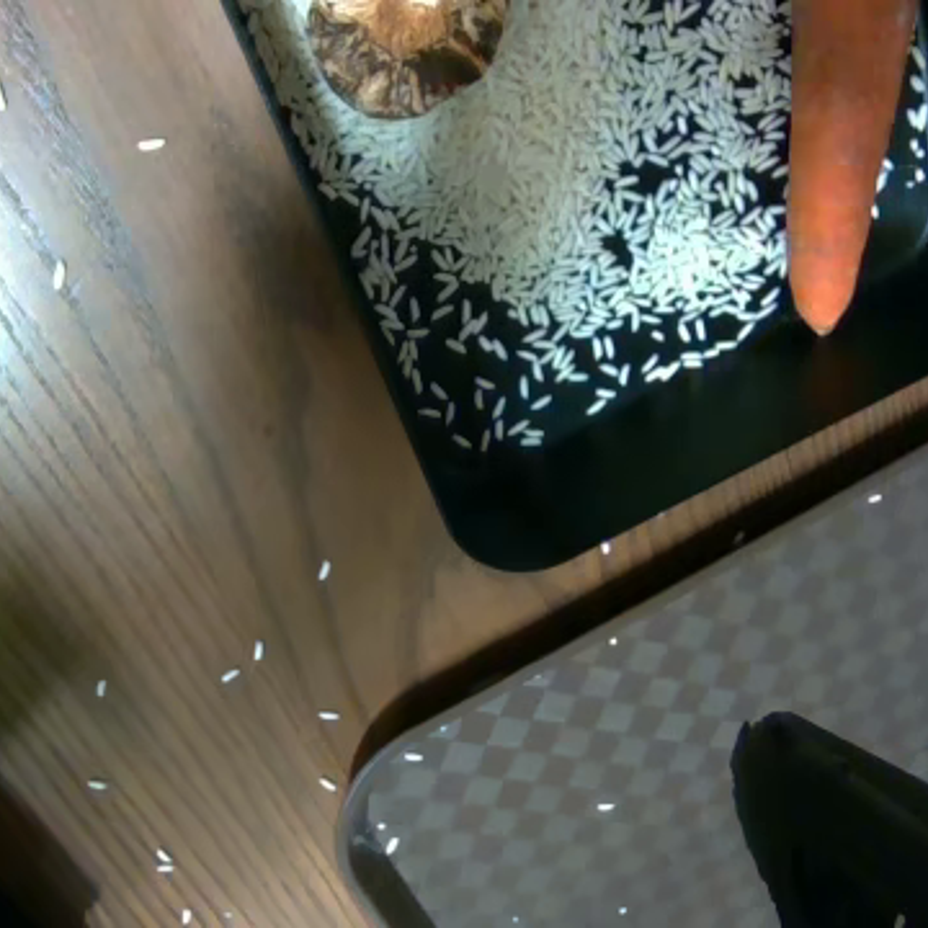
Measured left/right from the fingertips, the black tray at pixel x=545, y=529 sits 5.2 cm to the right.
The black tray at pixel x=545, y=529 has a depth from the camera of 21.6 cm.
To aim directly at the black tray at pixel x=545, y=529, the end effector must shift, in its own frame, down.
